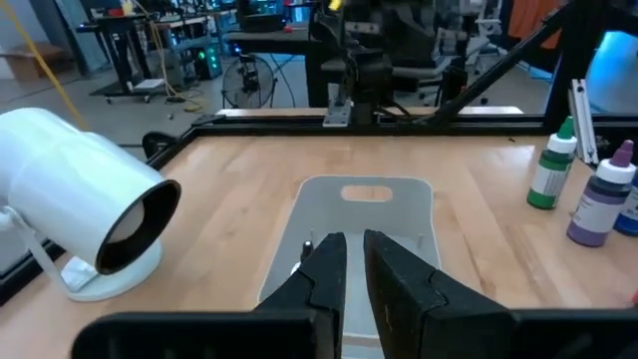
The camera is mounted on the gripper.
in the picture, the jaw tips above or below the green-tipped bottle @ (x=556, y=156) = below
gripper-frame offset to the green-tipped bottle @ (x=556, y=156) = right: 0.273 meters, down: 0.046 meters and forward: 0.279 meters
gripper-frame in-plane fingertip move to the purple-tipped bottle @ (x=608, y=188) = right: 0.282 meters and down: 0.061 meters
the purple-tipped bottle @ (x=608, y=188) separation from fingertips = 0.356 meters
